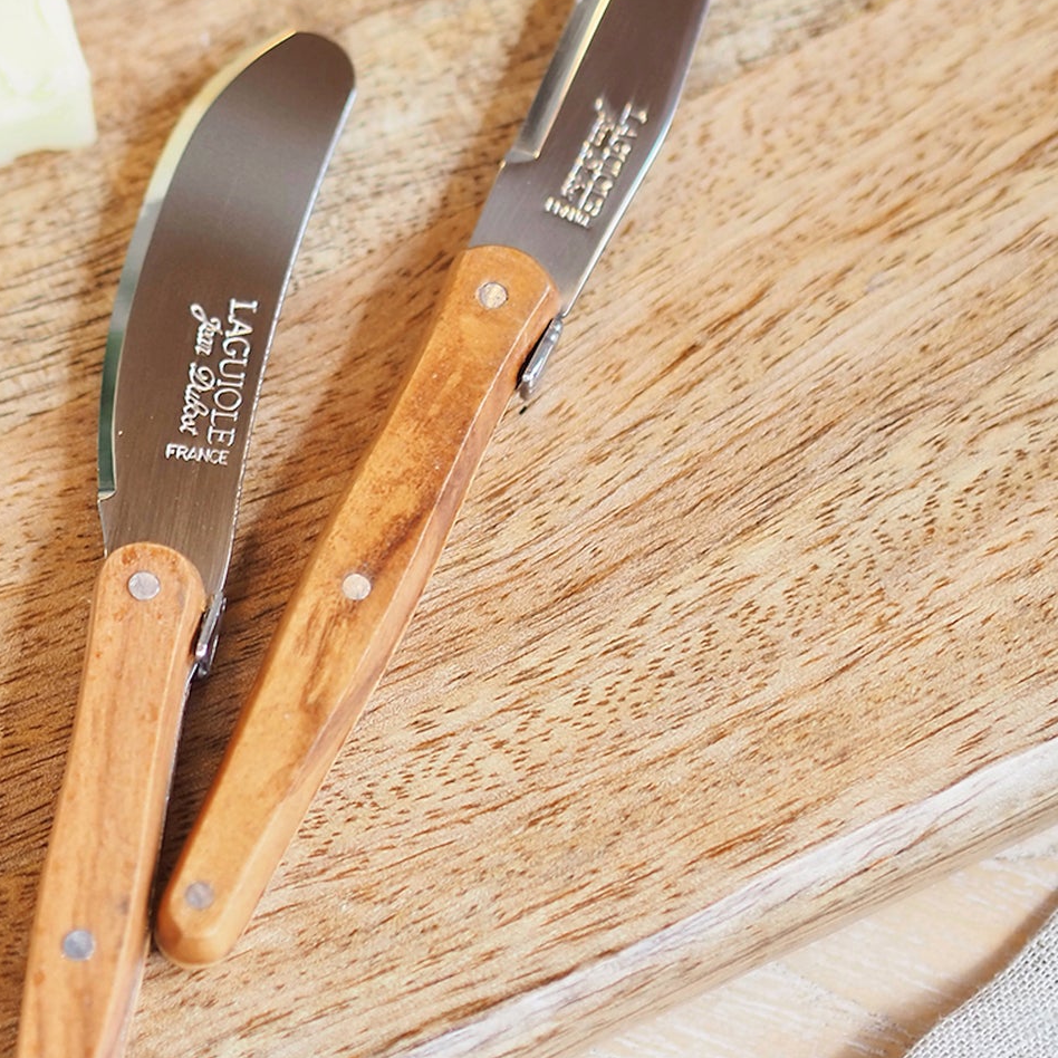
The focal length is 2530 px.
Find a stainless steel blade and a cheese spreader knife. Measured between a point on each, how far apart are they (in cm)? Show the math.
Stainless steel blade: at (211, 297), depth ≈ 30.7 cm
Cheese spreader knife: at (151, 615), depth ≈ 28.2 cm
Gap across the image ≈ 3.9 cm
Depth gap = 30.7 - 28.2 = 2.5 cm
Distance = √(gap across the image² + depth gap²) = √(3.9² + 2.5²) = 4.6 cm
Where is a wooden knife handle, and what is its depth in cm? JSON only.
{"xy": [89, 932], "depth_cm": 26.8}
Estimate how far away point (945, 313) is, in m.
0.316
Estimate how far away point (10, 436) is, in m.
0.313
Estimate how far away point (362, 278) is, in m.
0.320
